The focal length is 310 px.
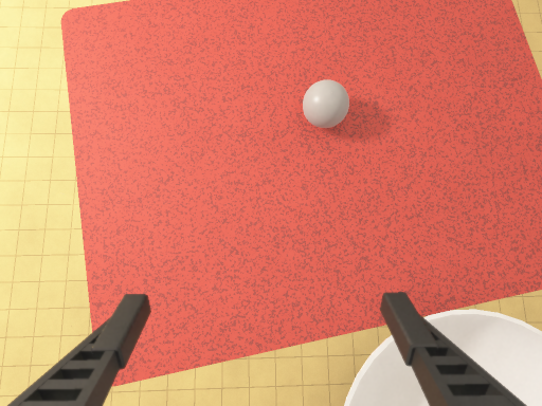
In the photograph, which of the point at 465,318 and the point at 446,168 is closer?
the point at 465,318

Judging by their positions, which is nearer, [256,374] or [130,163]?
[256,374]

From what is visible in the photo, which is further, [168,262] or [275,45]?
[275,45]

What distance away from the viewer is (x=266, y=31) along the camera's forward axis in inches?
11.84

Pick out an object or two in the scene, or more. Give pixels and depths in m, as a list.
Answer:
- ball (325,104): 0.249 m

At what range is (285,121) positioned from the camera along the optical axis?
11.24 inches

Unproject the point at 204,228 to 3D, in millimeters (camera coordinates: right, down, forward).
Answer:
(-57, 22, 266)

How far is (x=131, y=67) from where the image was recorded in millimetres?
289

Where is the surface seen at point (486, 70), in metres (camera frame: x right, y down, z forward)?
(0.210, -0.129, 0.302)

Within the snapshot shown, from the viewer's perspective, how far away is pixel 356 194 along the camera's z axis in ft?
0.905

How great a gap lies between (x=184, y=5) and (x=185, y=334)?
304 millimetres

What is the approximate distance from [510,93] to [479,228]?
13.9 cm

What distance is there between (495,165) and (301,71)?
20.0cm

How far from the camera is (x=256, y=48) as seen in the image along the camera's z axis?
29.7 cm

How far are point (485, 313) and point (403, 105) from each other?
0.615 feet

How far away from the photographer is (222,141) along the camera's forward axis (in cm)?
28.0

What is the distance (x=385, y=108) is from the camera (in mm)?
291

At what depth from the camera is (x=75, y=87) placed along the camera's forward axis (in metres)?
0.284
